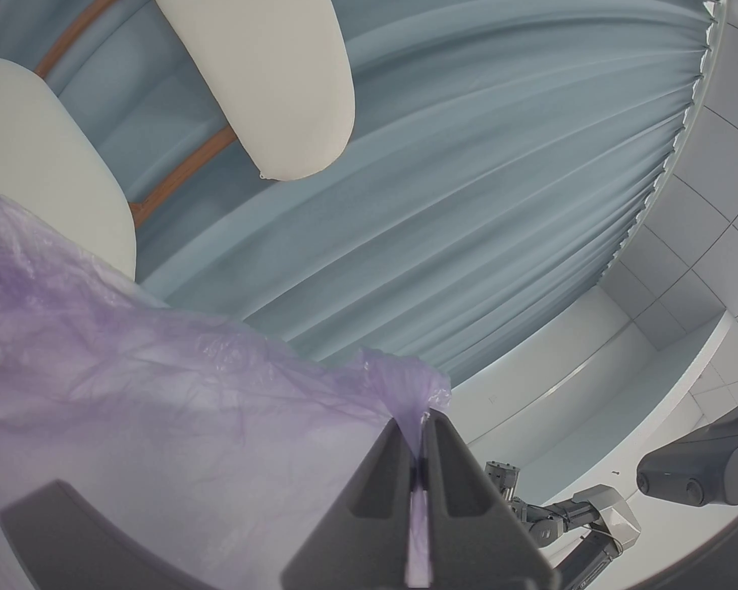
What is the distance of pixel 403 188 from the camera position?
54.4cm

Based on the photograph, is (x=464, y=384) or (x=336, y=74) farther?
(x=464, y=384)

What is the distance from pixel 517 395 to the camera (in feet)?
7.599

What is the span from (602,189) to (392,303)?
101.8cm

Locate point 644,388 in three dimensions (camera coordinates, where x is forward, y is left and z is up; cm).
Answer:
(142.5, -231.6, -87.2)

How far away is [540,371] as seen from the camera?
7.458ft

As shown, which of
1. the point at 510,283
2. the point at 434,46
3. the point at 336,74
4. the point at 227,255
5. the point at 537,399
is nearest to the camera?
the point at 336,74

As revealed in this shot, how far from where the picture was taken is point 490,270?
96.7cm

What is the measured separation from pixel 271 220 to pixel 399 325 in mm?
651

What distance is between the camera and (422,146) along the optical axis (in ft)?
1.687

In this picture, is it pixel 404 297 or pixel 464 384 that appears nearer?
pixel 404 297

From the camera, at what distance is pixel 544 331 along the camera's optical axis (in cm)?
237.1

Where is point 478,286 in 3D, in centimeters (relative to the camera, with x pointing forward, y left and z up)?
(103.5, -45.9, 3.1)

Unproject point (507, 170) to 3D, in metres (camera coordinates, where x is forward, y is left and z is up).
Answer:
(0.622, -0.383, 0.353)

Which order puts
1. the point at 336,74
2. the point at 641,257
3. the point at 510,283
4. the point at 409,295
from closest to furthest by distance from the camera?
1. the point at 336,74
2. the point at 409,295
3. the point at 510,283
4. the point at 641,257

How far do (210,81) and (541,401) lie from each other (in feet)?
10.012

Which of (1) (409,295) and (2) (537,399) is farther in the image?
(2) (537,399)

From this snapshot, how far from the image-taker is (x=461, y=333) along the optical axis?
4.579 feet

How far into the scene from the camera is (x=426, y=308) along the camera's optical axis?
3.324ft

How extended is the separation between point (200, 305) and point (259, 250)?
21.6cm

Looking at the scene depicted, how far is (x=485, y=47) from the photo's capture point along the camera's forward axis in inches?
13.76

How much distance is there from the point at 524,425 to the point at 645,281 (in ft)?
5.995

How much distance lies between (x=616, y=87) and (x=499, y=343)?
6.241ft
